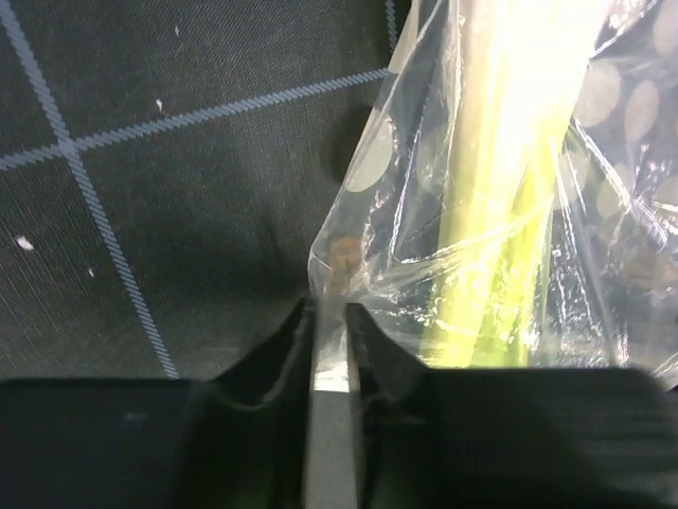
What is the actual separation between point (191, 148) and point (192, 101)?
0.01 meters

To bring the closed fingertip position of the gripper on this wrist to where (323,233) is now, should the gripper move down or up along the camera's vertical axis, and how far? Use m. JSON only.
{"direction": "up", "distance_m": 0.027}

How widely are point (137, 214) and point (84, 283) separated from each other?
25 millimetres

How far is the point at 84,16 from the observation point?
3.90 inches

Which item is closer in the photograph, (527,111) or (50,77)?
(50,77)

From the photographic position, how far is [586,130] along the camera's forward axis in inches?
7.18

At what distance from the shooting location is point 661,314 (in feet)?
0.81

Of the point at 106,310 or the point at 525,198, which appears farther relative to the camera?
the point at 525,198

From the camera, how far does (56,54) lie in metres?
0.10

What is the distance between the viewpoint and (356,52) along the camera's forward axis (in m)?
0.14

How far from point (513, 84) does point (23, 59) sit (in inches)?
5.87

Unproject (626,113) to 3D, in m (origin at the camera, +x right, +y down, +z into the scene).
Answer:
(0.133, -0.066, 0.191)

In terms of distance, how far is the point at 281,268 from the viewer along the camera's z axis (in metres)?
0.15

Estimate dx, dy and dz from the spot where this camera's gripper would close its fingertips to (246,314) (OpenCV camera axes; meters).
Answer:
(-0.030, 0.002, -0.002)

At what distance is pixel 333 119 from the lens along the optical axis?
0.456ft

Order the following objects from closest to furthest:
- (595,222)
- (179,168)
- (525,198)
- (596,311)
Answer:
(179,168) → (525,198) → (595,222) → (596,311)

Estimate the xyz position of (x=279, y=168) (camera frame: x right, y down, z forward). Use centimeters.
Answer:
(-2.0, -2.9, 13.6)

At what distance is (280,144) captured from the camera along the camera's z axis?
0.13 metres

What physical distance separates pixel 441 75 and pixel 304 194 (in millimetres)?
65

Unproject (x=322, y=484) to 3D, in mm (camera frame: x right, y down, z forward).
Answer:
(-8, 109, 198)

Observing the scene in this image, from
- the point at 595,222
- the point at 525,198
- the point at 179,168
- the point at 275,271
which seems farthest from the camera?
the point at 595,222

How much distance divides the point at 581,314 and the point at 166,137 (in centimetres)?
21.7

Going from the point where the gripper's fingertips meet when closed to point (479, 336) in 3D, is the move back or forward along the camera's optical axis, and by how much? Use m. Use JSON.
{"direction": "forward", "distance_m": 0.030}

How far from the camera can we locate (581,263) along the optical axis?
209 mm

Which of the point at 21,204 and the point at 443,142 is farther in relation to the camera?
the point at 443,142

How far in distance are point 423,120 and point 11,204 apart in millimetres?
129

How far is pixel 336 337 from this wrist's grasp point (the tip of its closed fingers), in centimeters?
1.9
